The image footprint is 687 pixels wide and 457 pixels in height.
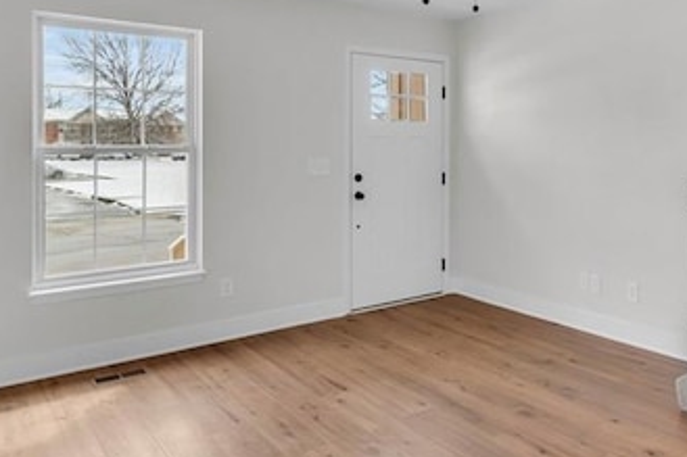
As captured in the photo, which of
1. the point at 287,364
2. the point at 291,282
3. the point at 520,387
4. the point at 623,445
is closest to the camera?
the point at 623,445

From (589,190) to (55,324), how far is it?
11.5ft

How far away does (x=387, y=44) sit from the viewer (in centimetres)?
496

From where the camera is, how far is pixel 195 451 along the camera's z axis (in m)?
3.00

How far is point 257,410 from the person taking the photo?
134 inches

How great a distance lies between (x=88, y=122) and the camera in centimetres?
409

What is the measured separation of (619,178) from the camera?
3916 mm

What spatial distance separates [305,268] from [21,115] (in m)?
2.07

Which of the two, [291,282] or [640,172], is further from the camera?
[291,282]

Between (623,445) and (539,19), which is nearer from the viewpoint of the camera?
(623,445)

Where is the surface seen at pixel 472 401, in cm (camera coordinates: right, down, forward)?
(70, 91, 328)

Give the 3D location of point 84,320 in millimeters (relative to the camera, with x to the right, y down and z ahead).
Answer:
(-1508, 526, 4158)

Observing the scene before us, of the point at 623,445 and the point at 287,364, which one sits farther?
the point at 287,364

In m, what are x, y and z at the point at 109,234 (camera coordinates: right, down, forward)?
(-1.42, 0.01, 4.24)

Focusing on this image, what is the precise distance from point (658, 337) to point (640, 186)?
99 cm

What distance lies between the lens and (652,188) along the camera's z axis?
3.70 m

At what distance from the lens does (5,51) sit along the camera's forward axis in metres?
3.77

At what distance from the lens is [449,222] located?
552cm

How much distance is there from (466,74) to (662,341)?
277 centimetres

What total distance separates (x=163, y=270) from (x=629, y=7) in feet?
11.7

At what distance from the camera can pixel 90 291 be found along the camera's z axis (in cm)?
413

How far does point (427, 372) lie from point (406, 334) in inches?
29.8

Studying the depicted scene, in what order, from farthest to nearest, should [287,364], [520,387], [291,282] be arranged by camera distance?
1. [291,282]
2. [287,364]
3. [520,387]
